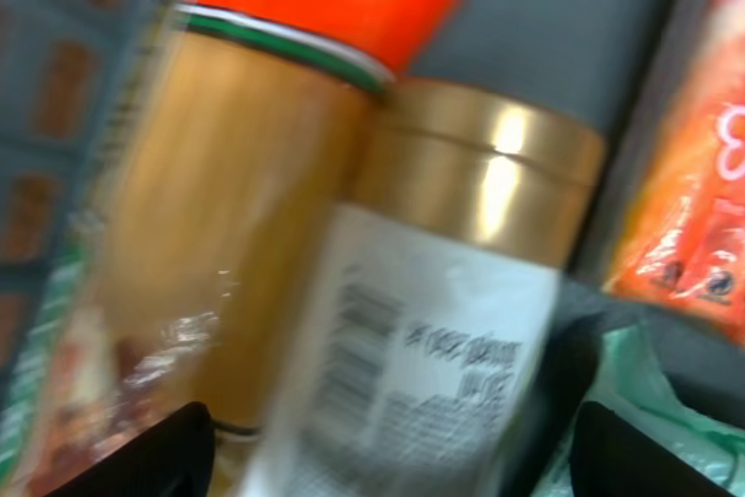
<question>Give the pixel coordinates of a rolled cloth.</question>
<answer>no rolled cloth visible</answer>
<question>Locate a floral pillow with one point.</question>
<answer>not in view</answer>
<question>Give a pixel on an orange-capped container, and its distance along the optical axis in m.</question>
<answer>[310, 23], 0.093 m</answer>
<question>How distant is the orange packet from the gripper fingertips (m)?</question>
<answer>~0.084 m</answer>
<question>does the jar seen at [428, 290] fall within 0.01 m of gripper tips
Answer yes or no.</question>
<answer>no</answer>
